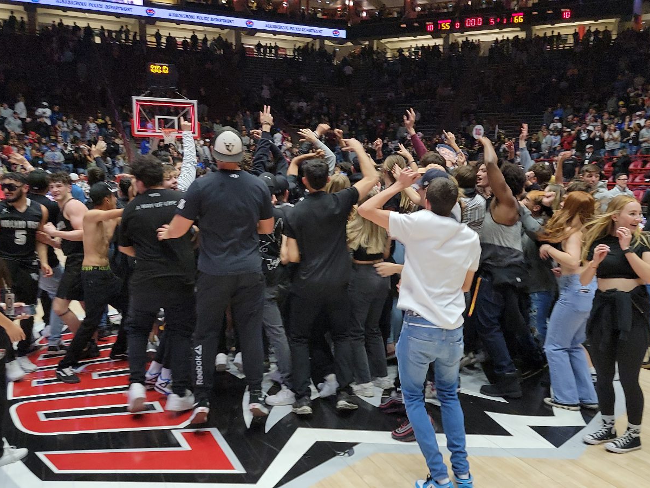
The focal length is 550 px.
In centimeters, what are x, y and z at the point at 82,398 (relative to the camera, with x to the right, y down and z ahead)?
(-192, 122, 431)

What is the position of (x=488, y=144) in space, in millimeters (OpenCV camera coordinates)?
(1118, -678, 3732)

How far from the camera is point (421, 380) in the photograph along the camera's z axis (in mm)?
2939

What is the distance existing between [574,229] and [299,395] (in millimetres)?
2302

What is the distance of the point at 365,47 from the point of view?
28.2 metres

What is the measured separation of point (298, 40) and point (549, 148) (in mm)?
16922

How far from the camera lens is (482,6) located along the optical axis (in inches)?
1015

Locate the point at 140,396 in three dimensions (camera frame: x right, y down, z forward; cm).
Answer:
(-130, 108, 385)

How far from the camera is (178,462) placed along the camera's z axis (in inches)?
132

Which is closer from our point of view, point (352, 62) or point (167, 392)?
point (167, 392)

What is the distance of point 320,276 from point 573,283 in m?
1.87

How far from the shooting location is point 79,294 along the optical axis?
16.0 ft

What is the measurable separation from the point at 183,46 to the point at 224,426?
2258cm

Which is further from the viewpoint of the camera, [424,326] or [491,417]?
[491,417]

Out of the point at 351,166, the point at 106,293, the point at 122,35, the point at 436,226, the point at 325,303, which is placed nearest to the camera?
the point at 436,226

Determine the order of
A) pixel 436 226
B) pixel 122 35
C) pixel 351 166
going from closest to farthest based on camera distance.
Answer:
pixel 436 226 → pixel 351 166 → pixel 122 35

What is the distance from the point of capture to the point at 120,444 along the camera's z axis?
3.59 metres

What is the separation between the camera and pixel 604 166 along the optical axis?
14.6 metres

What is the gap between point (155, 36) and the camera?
23167mm

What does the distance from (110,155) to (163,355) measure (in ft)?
41.1

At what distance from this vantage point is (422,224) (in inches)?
111

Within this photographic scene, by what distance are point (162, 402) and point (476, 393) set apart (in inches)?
98.4
